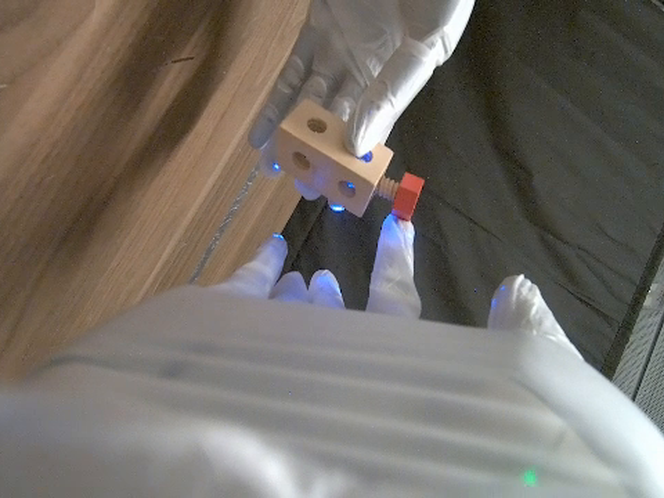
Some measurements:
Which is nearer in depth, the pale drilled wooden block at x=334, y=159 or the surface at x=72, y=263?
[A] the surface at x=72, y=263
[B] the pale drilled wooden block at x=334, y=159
B
